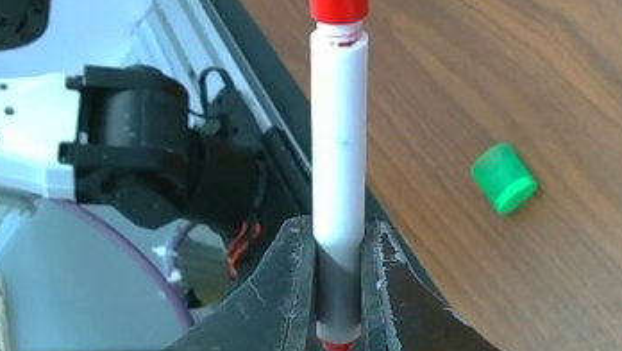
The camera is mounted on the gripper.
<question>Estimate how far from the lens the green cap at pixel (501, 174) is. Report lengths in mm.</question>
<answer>376mm</answer>
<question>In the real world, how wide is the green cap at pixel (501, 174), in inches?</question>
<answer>1.0in</answer>
